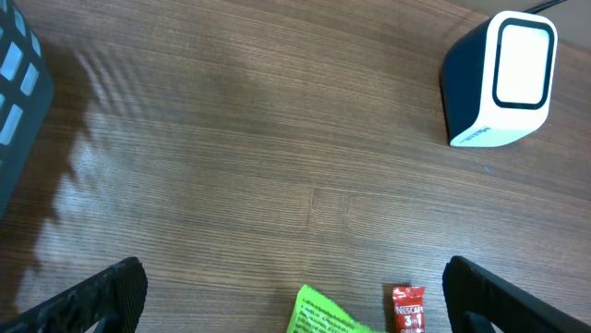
Lining up the fingers on the green packet means moving them 1.9 cm right and 14.6 cm down.
Getting the fingertips onto the red sachet requires moving 10.8 cm right, 16.6 cm down and 13.4 cm forward.
The forward distance from the fingertips along the tool axis to the green packet is 9.6 cm.
The gripper, to aim squarely at the white barcode scanner, must move in the image up.
The arm's lateral step to align the jaws with the white barcode scanner is 19.6 cm right.
